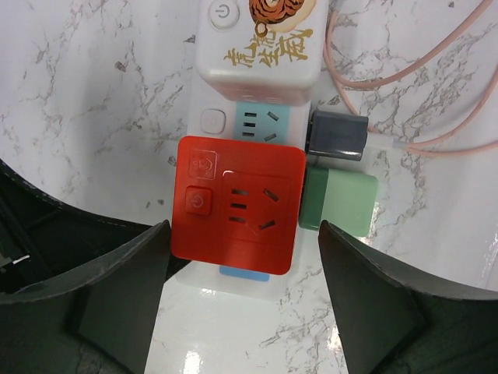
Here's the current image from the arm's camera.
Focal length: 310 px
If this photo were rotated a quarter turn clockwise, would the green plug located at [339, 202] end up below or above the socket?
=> below
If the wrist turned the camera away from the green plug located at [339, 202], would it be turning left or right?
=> left
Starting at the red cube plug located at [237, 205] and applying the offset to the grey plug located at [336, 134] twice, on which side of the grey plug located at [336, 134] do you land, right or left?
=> right
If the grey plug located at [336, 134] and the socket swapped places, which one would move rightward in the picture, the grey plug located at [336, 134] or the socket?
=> the socket
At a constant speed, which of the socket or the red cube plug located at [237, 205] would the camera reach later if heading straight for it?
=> the socket
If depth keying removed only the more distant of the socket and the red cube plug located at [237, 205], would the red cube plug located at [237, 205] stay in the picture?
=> yes
